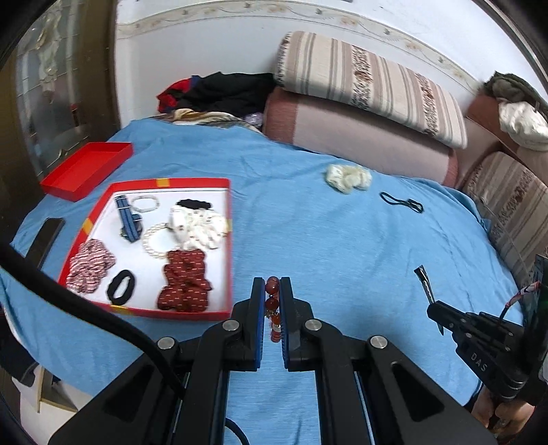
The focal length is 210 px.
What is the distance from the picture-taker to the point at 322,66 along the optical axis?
1.561 feet

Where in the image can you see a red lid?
(86, 168)

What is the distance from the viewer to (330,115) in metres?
0.57

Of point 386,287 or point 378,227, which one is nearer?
point 386,287

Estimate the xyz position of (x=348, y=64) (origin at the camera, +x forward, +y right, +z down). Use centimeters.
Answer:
(47.8, 24.0, -51.6)

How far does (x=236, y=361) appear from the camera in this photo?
6.5cm

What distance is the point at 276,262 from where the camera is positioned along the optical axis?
0.30 metres

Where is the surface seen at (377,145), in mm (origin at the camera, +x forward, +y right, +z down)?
(593, 347, -275)

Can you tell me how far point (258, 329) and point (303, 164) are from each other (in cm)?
50.2

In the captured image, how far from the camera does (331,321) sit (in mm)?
245

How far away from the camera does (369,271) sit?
31.1cm

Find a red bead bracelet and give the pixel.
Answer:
(273, 301)

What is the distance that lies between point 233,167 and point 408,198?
48.1cm

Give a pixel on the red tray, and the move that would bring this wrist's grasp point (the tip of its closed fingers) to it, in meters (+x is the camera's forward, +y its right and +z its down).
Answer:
(226,246), offset (0.163, -0.065, -0.009)

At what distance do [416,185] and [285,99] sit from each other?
0.53 metres

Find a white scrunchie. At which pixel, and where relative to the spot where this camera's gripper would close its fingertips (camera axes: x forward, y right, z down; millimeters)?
(348,176), offset (326, 176, -156)

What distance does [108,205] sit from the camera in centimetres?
32.1

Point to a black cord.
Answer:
(402, 202)

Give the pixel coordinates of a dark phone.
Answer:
[45, 240]

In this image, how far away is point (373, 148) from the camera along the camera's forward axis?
1.971 ft

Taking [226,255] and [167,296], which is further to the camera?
[226,255]

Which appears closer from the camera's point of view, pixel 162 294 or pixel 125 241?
pixel 162 294

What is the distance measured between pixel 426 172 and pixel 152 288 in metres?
0.87
